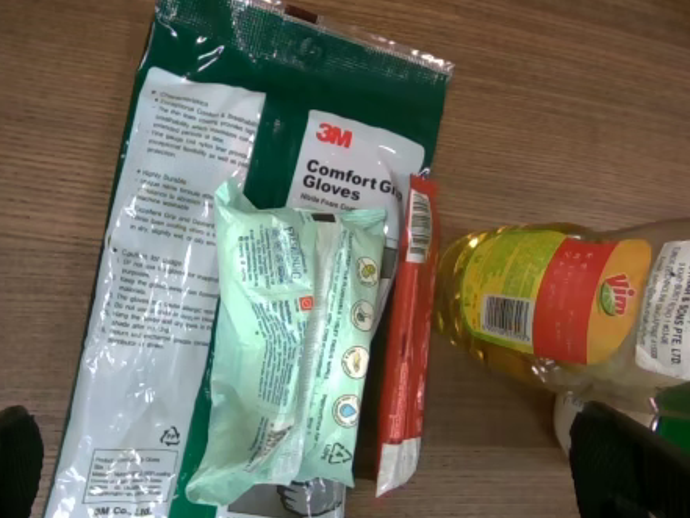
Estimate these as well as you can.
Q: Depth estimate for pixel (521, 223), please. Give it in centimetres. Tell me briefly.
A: Pixel (521, 223) sits about 27.5 centimeters away.
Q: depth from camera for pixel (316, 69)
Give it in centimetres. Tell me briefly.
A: Pixel (316, 69) sits about 22.7 centimeters away.
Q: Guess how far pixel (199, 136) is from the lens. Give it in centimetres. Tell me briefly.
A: About 20.9 centimeters from the camera.
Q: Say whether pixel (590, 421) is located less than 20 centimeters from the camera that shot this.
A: yes
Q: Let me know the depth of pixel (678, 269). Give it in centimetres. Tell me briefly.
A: I'd say 15.5 centimeters.
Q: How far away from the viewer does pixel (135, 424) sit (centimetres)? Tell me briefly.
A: It's roughly 20.1 centimeters from the lens.
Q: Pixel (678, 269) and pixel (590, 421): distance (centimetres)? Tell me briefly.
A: Approximately 8.9 centimeters.
